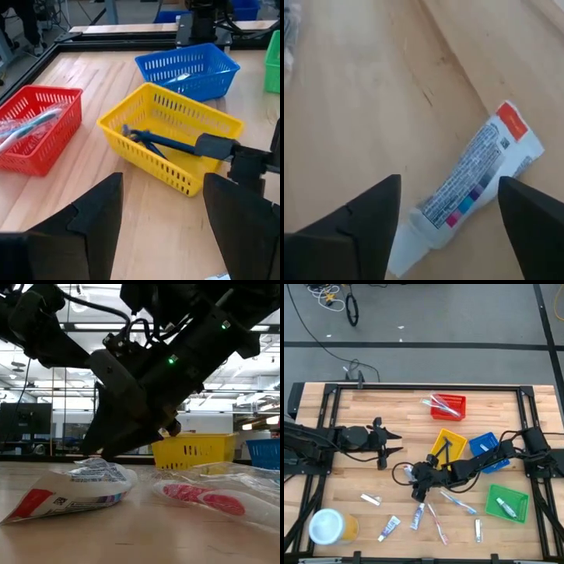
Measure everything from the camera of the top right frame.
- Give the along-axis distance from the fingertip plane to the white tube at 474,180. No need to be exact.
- About 1 centimeter.
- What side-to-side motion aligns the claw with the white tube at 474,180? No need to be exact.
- Right by 1 centimeter.
